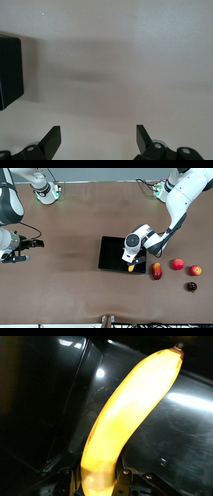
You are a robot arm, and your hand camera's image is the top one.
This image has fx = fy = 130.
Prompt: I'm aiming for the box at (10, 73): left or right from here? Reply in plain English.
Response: That's left.

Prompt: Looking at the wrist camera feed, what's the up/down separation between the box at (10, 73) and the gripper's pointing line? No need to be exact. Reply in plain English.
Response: Roughly 2 inches up.

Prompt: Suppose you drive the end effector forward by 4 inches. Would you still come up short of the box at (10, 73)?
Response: yes

